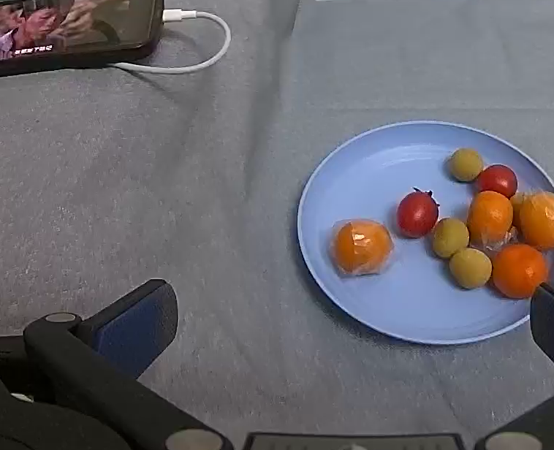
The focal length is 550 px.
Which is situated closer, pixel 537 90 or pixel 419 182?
pixel 419 182

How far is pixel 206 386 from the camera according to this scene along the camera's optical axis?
275 millimetres

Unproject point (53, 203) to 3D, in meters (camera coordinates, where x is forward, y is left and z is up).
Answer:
(0.256, 0.112, 0.008)

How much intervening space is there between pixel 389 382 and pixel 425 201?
12.8cm

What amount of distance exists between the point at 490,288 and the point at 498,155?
11.6cm

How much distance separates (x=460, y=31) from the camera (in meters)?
0.529

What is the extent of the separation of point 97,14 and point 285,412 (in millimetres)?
269

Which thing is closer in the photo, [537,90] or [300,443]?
[300,443]

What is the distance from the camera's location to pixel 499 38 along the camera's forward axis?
515mm

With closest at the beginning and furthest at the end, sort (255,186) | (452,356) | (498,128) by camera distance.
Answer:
(452,356)
(255,186)
(498,128)

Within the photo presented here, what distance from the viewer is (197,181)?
34.2 cm

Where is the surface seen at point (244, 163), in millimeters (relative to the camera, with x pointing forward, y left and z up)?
(393, 24, 44)

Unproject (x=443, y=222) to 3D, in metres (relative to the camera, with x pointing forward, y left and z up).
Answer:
(0.364, -0.114, 0.001)

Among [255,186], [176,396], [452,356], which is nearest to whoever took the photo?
[176,396]

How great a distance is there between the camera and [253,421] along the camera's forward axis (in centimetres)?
28.4

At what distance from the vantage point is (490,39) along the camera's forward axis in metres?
0.515

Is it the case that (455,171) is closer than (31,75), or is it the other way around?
(31,75)

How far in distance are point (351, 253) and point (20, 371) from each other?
0.277 meters

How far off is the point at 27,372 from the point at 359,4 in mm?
579

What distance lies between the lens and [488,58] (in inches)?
19.61

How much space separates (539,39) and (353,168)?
0.913ft

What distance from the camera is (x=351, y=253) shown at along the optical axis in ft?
1.154

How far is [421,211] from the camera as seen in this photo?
368 millimetres
